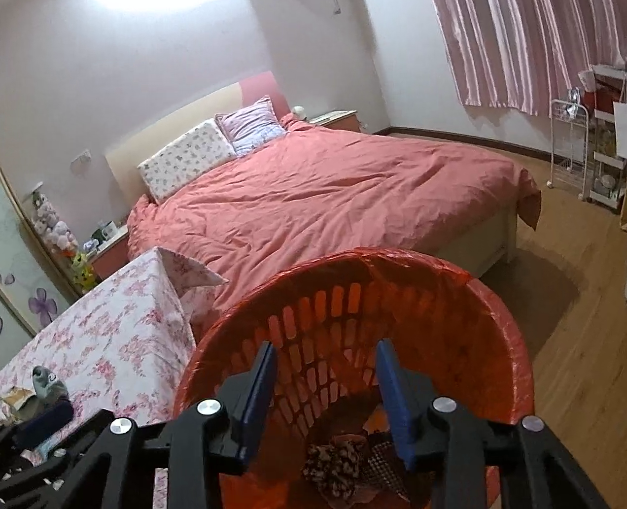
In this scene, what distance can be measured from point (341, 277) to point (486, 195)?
28.52 inches

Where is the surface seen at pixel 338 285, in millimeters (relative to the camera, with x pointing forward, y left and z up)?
(312, -26, -31)

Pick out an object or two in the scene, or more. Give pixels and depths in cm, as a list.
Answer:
- floral table [111,342]: 30.7 cm
- orange basket [501,327]: 17.5 cm

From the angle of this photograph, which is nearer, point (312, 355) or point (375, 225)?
point (312, 355)

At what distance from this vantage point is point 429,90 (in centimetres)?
227.8

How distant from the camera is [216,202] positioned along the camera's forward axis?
1.47 metres

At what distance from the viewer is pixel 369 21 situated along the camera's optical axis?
228.1cm

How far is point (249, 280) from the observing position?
29.75 inches

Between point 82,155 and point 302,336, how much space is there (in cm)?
240.6

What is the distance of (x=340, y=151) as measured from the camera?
1412 mm

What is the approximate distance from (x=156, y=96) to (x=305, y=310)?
2.34 meters

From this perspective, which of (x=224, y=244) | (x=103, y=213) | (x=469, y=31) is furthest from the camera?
(x=103, y=213)

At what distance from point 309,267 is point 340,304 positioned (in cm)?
5.6

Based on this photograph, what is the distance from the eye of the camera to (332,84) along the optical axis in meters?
2.50

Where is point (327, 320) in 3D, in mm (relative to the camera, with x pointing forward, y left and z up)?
(333, -15, -73)

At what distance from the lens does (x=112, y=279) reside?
1.534ft

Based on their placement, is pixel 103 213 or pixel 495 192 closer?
pixel 495 192

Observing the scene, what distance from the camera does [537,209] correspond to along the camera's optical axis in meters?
0.92
